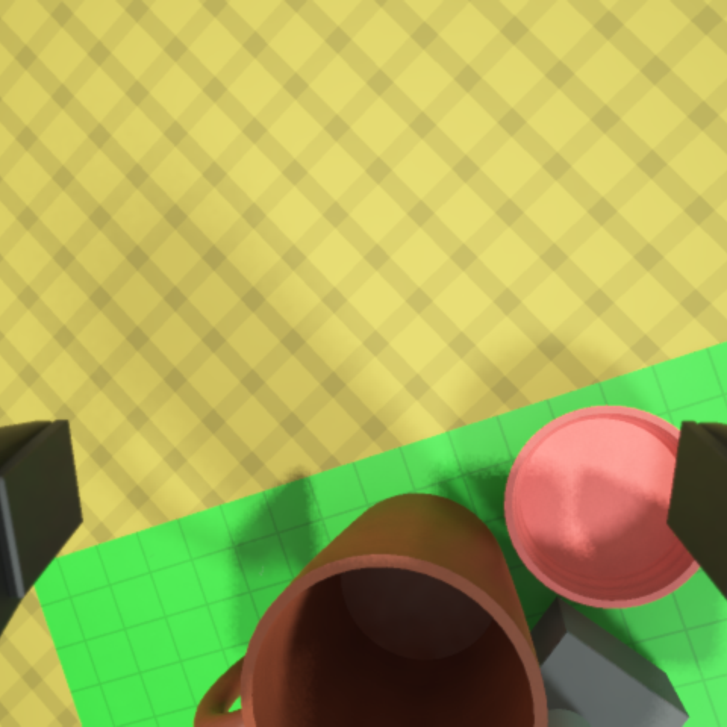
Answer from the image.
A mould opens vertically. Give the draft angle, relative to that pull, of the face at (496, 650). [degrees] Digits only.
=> 5
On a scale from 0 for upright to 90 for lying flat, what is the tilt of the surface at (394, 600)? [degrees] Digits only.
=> 90
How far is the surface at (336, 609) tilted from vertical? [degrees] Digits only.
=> 5
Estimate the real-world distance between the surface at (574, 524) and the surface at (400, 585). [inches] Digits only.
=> 2.8
